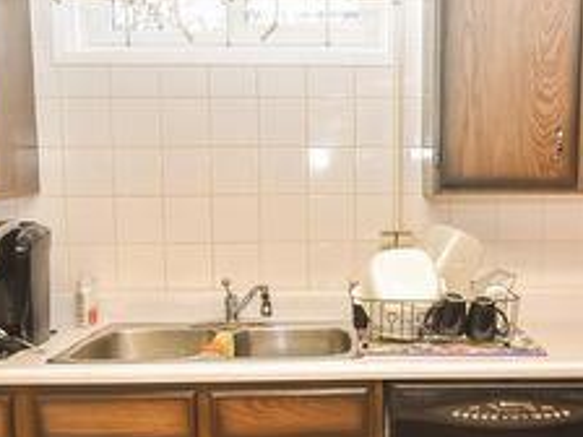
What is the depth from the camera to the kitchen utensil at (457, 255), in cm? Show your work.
Edge pixels: (453, 226), (453, 292)
Actual span across the view ≈ 19.8 cm
Span in pixels = 292 − 226 = 66 px
Focal length ≈ 790 px
Depth = focal length × actual span ÷ span in pixels = 790 × 19.8 ÷ 66 = 237.0 cm
